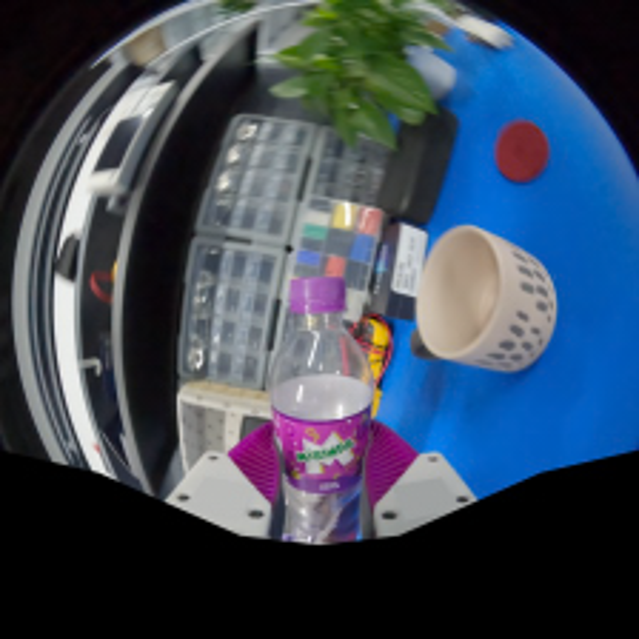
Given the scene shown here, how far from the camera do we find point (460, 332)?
0.602 ft

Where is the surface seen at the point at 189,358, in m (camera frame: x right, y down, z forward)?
(-0.255, 0.077, 0.437)

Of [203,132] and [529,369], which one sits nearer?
[529,369]

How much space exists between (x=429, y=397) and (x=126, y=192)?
0.52m

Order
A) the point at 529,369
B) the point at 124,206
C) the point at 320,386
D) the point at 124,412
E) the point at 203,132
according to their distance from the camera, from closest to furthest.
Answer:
the point at 320,386, the point at 529,369, the point at 124,206, the point at 124,412, the point at 203,132

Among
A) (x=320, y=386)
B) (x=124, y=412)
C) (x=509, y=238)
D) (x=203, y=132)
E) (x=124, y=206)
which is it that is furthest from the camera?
(x=203, y=132)

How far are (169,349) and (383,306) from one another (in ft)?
1.71

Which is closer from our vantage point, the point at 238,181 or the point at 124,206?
the point at 124,206

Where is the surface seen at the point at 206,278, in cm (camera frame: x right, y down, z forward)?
(-20.7, -7.4, 41.9)

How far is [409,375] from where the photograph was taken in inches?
13.35

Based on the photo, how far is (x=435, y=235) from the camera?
324 millimetres

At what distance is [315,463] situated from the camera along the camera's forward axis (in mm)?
107

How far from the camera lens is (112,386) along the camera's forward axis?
44.0 centimetres

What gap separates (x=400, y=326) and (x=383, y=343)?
40 millimetres

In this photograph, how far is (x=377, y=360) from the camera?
39.0 centimetres

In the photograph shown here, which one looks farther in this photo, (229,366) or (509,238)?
(229,366)

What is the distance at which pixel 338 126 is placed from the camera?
0.33 metres

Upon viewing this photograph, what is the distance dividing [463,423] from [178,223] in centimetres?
59.8

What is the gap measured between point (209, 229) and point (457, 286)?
0.41 metres

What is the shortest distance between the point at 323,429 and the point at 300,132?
0.52 metres

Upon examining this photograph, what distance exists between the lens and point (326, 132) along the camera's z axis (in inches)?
15.90

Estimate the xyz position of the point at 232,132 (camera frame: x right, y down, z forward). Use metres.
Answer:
(-0.177, -0.375, 0.372)

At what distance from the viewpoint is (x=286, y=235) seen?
42.8cm
